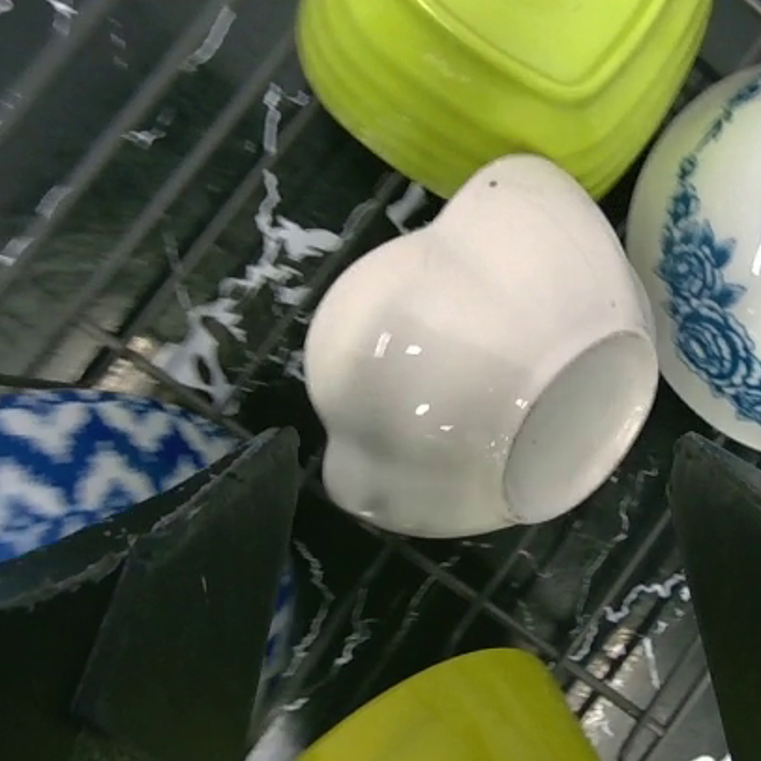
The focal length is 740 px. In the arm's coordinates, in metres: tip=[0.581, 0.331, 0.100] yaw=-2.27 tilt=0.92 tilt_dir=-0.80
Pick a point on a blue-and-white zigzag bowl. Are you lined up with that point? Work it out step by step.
Blue-and-white zigzag bowl: pixel (10, 480)
Spot straight below the gripper: (476, 452)
Gap right in the picture ≈ -0.083 m
Gap up in the picture ≈ -0.003 m
Picture right, in the arm's axes = (cos(yaw), sin(yaw)) = (cos(-2.27), sin(-2.27)) = (-0.644, -0.765)
Picture up, in the arm's axes = (-sin(yaw), cos(yaw)) = (0.765, -0.644)
Move = gap right × picture right + gap up × picture up = -0.083 × (-0.644, -0.765) + (-0.003) × (0.765, -0.644) = (0.051, 0.065) m
Target = tip + move = (0.581, 0.331) + (0.051, 0.065) = (0.632, 0.396) m
Distance to move = √(0.051² + 0.065²) = 0.083 m
Lined up (within 0.02 m)? 0.083 ≥ 0.02, so no
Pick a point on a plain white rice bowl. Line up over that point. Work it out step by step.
Plain white rice bowl: pixel (439, 342)
Spot straight below the gripper: (476, 452)
Gap right in the picture ≈ -0.008 m
Gap up in the picture ≈ 0.022 m
Picture right, in the arm's axes = (cos(yaw), sin(yaw)) = (cos(-2.27), sin(-2.27)) = (-0.644, -0.765)
Picture up, in the arm's axes = (-sin(yaw), cos(yaw)) = (0.765, -0.644)
Move = gap right × picture right + gap up × picture up = -0.008 × (-0.644, -0.765) + 0.022 × (0.765, -0.644) = (0.022, -0.008) m
Target = tip + move = (0.581, 0.331) + (0.022, -0.008) = (0.603, 0.323) m
Distance to move = √(0.022² + (-0.008)²) = 0.023 m
Lined up before moving (within 0.02 m)? 0.023 ≥ 0.02, so no
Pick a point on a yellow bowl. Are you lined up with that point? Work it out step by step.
Yellow bowl: pixel (460, 724)
Spot straight below the gripper: (476, 452)
Gap right in the picture ≈ -0.004 m
Gap up in the picture ≈ -0.054 m
Picture right, in the arm's axes = (cos(yaw), sin(yaw)) = (cos(-2.27), sin(-2.27)) = (-0.644, -0.765)
Picture up, in the arm's axes = (-sin(yaw), cos(yaw)) = (0.765, -0.644)
Move = gap right × picture right + gap up × picture up = -0.004 × (-0.644, -0.765) + (-0.054) × (0.765, -0.644) = (-0.039, 0.038) m
Target = tip + move = (0.581, 0.331) + (-0.039, 0.038) = (0.542, 0.369) m
Distance to move = √((-0.039)² + 0.038²) = 0.054 m
Lined up (within 0.02 m)? 0.054 ≥ 0.02, so no
